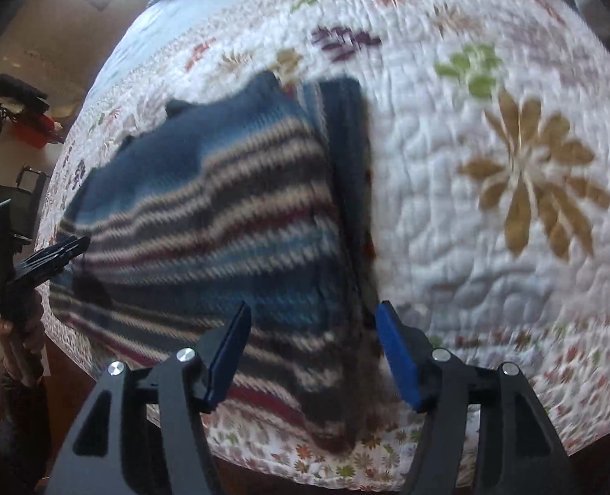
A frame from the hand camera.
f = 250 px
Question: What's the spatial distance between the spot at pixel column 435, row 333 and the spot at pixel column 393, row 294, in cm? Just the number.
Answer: 3.5

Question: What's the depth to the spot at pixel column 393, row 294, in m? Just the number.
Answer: 0.136

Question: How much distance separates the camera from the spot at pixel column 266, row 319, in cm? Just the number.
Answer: 12.9

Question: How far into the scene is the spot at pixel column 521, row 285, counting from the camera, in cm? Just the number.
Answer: 10.5

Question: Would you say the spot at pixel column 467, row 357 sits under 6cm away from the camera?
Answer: No.

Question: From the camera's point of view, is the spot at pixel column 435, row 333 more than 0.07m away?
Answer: Yes.

